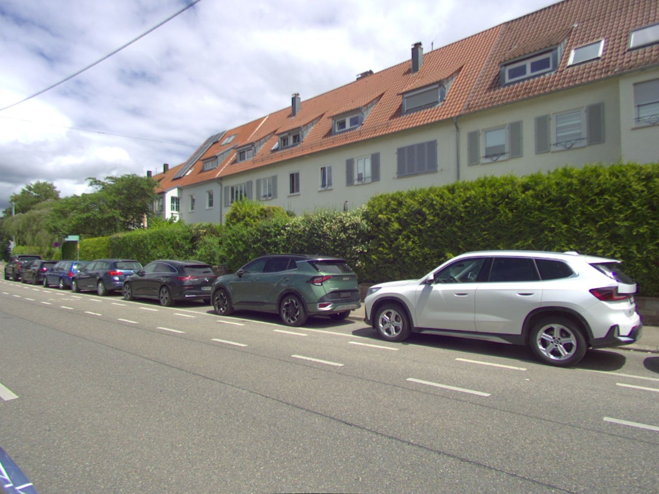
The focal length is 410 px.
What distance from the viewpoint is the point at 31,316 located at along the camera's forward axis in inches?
391

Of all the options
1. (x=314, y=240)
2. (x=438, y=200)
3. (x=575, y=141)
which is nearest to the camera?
(x=438, y=200)

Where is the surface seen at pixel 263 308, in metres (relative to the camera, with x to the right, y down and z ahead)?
(-1.58, 1.42, 9.81)

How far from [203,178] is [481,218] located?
2807 cm

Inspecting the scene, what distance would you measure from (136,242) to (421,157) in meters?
16.4

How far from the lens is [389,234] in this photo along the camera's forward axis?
12.1 meters

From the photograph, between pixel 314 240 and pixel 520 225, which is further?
pixel 314 240

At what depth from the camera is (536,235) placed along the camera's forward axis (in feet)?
31.9

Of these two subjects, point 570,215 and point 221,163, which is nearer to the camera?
point 570,215

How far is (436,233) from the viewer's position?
11133 mm

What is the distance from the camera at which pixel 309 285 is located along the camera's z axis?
9.00m

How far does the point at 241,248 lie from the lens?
1621 cm

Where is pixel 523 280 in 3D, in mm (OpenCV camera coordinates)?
(2911, 497, 6287)

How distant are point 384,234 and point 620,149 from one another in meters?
9.94

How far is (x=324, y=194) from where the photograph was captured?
25.1 m

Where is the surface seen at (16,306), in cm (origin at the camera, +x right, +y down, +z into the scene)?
(-958, 176, 1227)

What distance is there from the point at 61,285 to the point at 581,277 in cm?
2187

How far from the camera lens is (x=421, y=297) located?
7221mm

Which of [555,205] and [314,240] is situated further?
[314,240]

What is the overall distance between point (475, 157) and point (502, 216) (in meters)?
9.64

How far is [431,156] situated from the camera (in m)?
20.3

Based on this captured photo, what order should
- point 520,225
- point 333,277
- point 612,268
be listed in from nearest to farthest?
point 612,268 < point 333,277 < point 520,225

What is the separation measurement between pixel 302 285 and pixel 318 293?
438 millimetres
